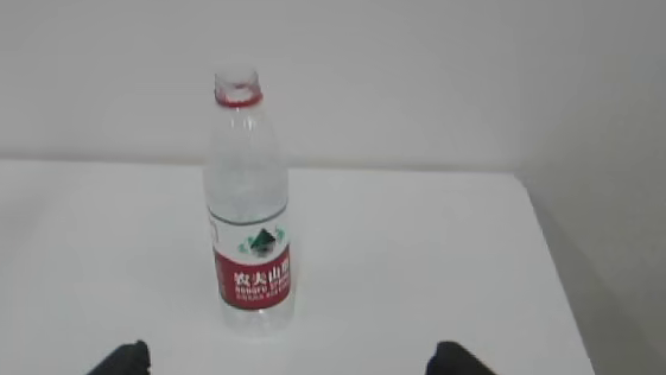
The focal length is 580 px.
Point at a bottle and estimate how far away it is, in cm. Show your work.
Position in the image: (248, 205)
Endpoints: (205, 196), (287, 192)
Size in pixels = √((287 - 205)² + (196 - 192)²) = 82 px
Actual size ≈ 6.1 cm
Distance = focal length · actual size / size in pixels = 580 · 6.1 / 82 = 43.1 cm
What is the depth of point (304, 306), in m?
0.532
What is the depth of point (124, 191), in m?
0.681
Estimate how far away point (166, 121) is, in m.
0.705
